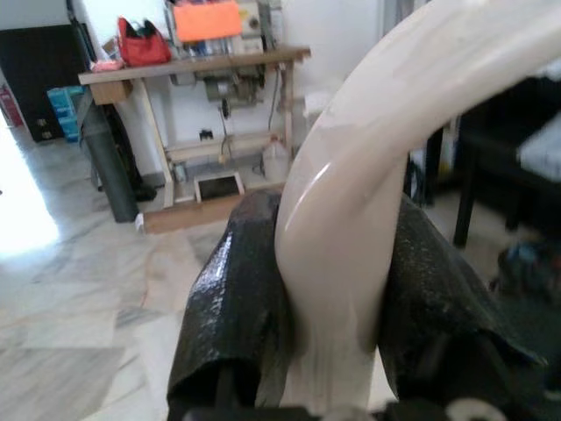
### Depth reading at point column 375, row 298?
I'd estimate 0.065 meters.

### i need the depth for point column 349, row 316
0.064 meters.

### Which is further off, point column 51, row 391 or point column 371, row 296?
Point column 51, row 391.

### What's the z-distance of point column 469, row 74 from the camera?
Its depth is about 0.061 meters.

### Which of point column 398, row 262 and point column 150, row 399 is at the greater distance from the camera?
Looks like point column 150, row 399.

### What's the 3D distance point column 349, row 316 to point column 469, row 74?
My estimate is 0.047 meters.

